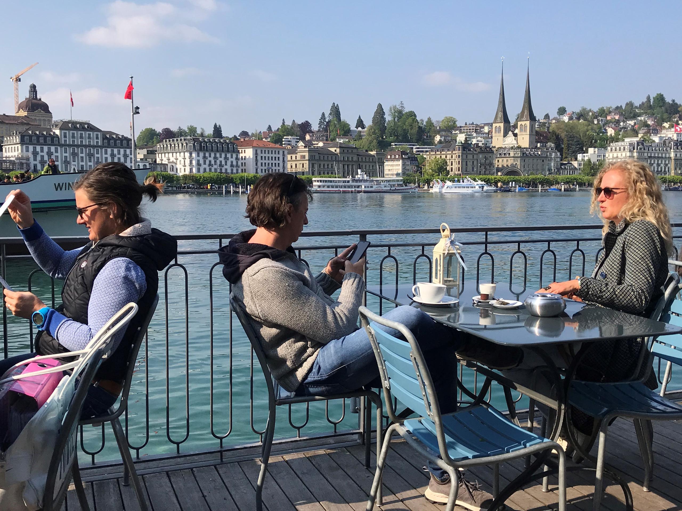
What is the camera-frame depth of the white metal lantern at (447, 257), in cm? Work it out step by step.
Edges: (447, 224), (443, 284)
Physical size across the view ≈ 29.4 cm
Apparent size = sqrt((447 - 443)^2 + (284 - 224)^2) = 60 px
Focal length ≈ 650 px
Depth = focal length * physical size / apparent size = 650 * 29.4 / 60 = 318.5 cm
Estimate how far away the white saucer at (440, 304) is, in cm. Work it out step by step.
Edges: (412, 300), (459, 300)
Physical size across the view ≈ 19.7 cm
Apparent size = 459 - 412 = 47 px
Depth = focal length * physical size / apparent size = 650 * 19.7 / 47 = 272.4 cm
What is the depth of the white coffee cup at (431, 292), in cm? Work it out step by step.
Edges: (412, 290), (445, 293)
Physical size across the view ≈ 14.0 cm
Apparent size = sqrt((445 - 412)^2 + (293 - 290)^2) = 33 px
Depth = focal length * physical size / apparent size = 650 * 14.0 / 33 = 275.8 cm
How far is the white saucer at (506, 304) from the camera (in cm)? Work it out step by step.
Edges: (490, 302), (523, 305)
Physical size across the view ≈ 13.9 cm
Apparent size = sqrt((523 - 490)^2 + (305 - 302)^2) = 33 px
Depth = focal length * physical size / apparent size = 650 * 13.9 / 33 = 273.8 cm
